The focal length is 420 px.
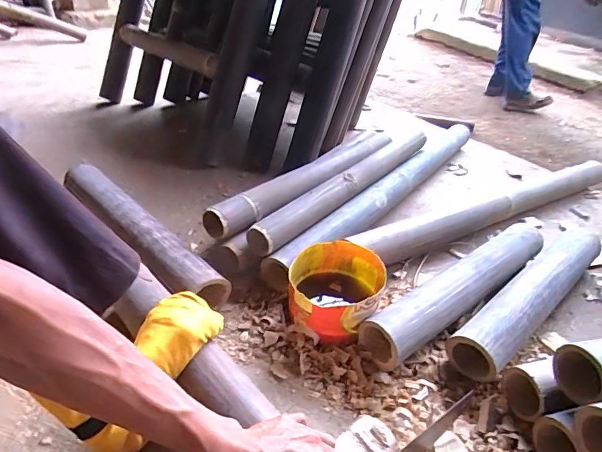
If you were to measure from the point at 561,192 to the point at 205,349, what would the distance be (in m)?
0.934

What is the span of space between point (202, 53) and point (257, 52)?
161 mm

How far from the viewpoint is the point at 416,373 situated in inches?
23.79

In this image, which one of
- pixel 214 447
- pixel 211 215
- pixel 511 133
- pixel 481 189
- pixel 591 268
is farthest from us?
pixel 511 133

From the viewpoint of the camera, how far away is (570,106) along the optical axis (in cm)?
191.8

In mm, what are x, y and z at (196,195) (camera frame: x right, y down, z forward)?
(-242, -71, 971)

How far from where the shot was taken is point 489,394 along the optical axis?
0.576 metres

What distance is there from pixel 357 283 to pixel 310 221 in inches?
5.73

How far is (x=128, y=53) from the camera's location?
1355mm

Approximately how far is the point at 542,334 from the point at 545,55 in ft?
6.329

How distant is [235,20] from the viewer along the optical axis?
1147 millimetres

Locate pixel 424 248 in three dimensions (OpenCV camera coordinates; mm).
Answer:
(242, 43, 812)

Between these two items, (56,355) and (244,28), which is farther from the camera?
(244,28)

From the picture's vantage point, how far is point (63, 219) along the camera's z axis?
344 millimetres

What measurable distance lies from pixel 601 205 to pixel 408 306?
730mm

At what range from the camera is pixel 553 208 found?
0.998 meters

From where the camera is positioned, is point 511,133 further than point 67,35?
No

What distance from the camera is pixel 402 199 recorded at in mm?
947

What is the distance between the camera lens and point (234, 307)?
0.701 metres

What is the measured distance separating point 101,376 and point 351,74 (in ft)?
3.335

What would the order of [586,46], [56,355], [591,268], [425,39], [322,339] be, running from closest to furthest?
[56,355]
[322,339]
[591,268]
[586,46]
[425,39]

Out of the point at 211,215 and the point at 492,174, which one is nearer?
the point at 211,215

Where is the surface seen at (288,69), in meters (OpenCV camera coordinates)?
(-0.032, -0.402, 1.089)
